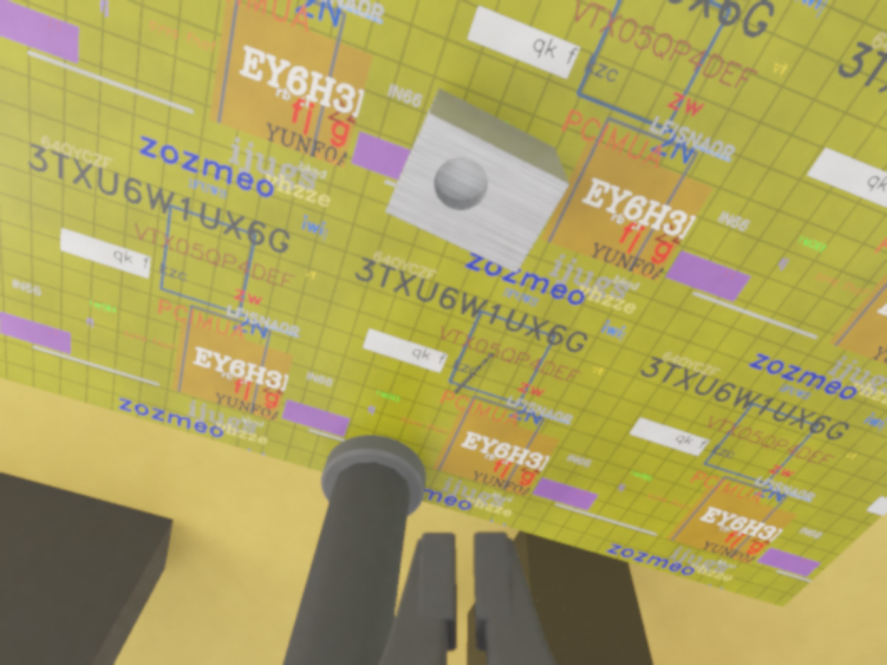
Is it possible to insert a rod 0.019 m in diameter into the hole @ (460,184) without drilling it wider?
yes

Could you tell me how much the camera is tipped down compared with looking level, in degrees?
59

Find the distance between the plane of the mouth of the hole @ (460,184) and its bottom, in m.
0.017

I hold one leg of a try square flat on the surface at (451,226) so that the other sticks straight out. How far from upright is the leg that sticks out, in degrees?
0

